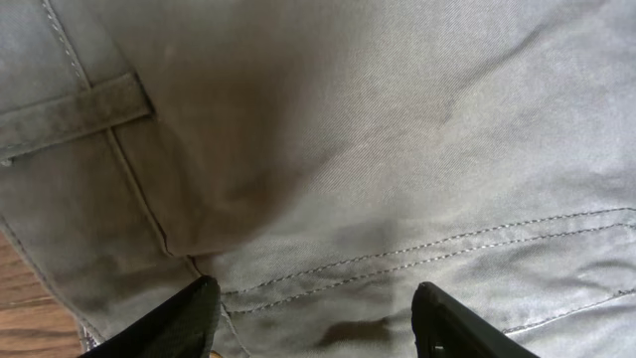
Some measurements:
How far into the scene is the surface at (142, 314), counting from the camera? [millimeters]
109 millimeters
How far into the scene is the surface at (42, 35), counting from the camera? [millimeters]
87 millimeters
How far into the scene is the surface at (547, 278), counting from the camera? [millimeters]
135 millimeters
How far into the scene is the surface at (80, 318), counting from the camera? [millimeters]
106 millimeters
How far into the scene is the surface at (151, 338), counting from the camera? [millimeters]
59 millimeters
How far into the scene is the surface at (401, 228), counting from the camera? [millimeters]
120 millimeters
